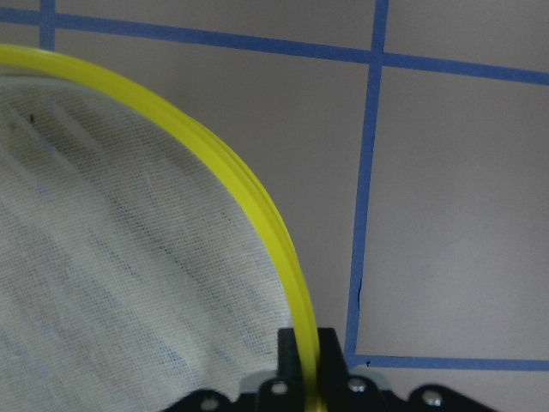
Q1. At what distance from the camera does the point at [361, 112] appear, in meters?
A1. 0.302 meters

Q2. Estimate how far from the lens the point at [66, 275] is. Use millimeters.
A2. 171 millimeters

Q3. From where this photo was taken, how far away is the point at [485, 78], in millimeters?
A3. 309 millimeters

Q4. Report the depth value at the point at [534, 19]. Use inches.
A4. 12.1 inches

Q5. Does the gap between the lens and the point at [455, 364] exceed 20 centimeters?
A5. Yes

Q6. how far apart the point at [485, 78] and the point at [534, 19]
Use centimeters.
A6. 6.0 centimeters

